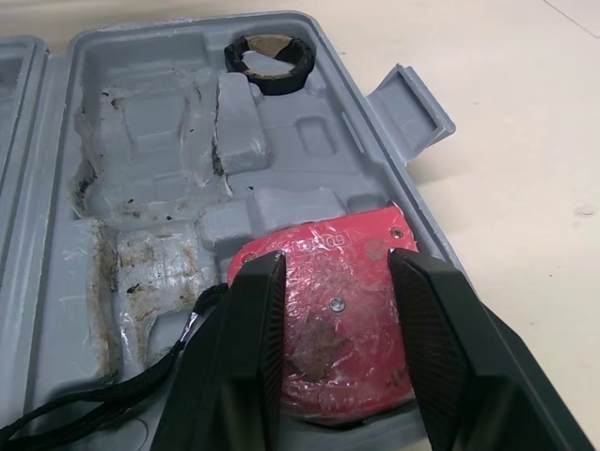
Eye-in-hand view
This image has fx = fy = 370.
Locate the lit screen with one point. I can't see the lit screen here.
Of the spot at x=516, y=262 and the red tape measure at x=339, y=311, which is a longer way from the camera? The spot at x=516, y=262 is more distant.
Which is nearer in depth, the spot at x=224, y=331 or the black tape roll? That would be the spot at x=224, y=331.
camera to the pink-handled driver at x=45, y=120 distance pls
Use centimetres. I'd need a view that shows the pink-handled driver, and this one doesn't.
